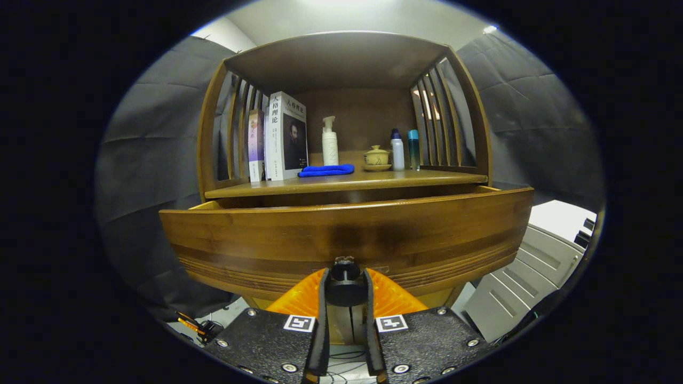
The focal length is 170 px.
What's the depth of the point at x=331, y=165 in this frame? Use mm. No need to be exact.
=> The depth at the point at x=331, y=165 is 483 mm.
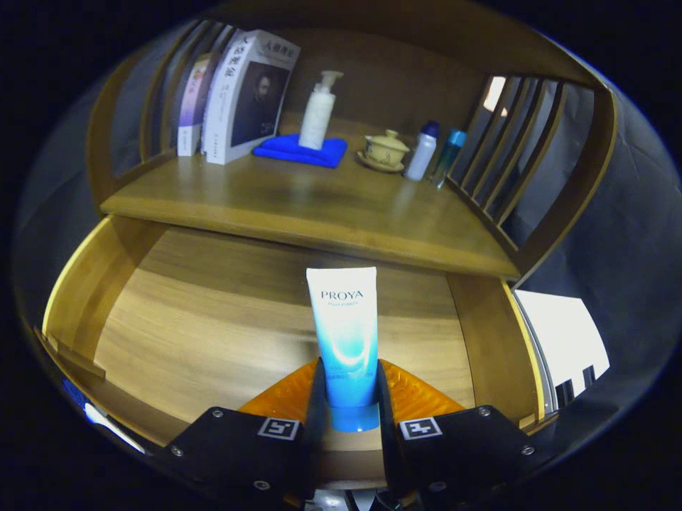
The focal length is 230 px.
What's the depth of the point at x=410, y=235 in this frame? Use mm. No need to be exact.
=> The depth at the point at x=410, y=235 is 230 mm.
